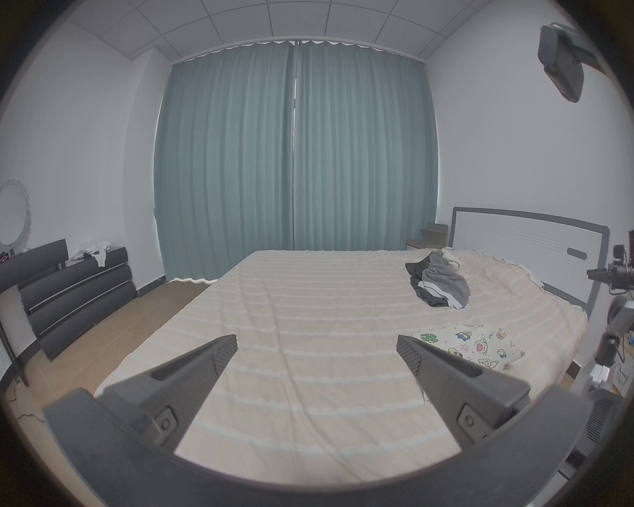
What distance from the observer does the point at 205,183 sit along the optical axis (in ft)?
5.03

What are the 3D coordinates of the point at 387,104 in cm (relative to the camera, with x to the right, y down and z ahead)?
(78.8, -165.0, 143.0)

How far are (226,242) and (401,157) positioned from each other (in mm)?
2108

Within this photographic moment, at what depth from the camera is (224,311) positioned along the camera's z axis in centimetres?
57.2

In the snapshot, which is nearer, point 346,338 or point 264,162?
point 346,338

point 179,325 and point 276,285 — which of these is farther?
point 276,285

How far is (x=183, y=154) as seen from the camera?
4.619 ft

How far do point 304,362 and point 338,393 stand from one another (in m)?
0.11

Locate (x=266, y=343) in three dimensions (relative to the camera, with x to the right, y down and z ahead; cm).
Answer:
(-13.5, 24.5, 42.3)

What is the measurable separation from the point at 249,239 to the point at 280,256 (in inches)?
23.73

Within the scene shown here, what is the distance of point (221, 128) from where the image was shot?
1393mm

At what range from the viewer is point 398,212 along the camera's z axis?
1.74 metres

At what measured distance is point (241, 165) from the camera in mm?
1526

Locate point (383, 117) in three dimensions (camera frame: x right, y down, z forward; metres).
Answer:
(0.726, -1.478, 1.467)

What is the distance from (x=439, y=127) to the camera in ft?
4.79

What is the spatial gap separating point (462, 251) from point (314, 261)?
1.12 meters

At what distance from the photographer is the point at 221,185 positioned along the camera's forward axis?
1559 mm

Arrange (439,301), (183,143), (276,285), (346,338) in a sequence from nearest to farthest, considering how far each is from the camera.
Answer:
(346,338)
(439,301)
(276,285)
(183,143)

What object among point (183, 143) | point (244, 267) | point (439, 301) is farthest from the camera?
point (183, 143)

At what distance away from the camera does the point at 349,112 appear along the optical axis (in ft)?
4.73

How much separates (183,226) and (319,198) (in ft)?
5.09

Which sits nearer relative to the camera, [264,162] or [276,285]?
[276,285]

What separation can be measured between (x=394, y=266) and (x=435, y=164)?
5.077 feet
